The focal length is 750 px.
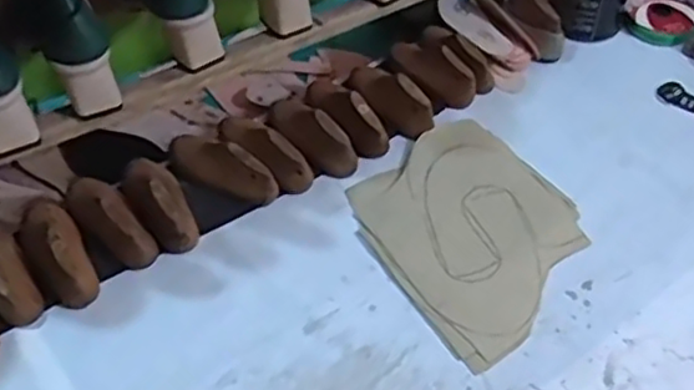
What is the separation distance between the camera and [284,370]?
2.321 ft

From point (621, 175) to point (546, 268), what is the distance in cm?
17.1

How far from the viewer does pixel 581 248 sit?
783 millimetres

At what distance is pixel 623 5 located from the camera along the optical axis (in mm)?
1020

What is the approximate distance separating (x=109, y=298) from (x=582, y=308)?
47.9 cm

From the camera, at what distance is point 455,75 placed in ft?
3.003

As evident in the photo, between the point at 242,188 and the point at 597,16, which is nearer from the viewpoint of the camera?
the point at 242,188

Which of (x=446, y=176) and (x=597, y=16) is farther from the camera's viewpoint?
(x=597, y=16)

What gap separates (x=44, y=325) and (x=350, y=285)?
29.9cm

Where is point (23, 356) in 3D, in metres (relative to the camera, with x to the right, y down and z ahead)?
(-0.303, 0.156, 0.731)

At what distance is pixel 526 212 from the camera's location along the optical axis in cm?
81.6

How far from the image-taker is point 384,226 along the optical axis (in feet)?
2.648

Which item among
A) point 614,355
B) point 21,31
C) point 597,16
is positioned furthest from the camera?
point 597,16

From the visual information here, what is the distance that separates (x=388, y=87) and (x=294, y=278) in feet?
0.870

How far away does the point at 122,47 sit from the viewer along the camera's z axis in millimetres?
1233

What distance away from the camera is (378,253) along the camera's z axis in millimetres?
788

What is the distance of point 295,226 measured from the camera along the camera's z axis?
32.52 inches

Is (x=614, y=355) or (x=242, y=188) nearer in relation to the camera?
(x=614, y=355)

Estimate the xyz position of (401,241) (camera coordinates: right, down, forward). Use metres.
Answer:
(0.061, 0.051, 0.791)

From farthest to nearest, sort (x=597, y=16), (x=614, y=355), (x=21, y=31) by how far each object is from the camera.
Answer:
(x=597, y=16)
(x=21, y=31)
(x=614, y=355)

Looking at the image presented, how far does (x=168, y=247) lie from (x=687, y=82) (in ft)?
2.206

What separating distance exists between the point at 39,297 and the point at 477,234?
0.445 m

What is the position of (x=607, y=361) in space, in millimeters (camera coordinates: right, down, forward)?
(257, 165, 702)
